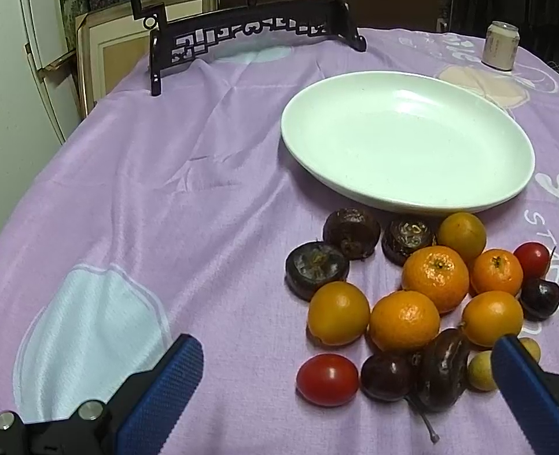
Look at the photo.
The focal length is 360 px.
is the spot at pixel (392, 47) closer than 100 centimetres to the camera yes
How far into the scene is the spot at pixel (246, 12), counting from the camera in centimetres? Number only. 54.5
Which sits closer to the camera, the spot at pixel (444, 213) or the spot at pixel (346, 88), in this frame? spot at pixel (444, 213)
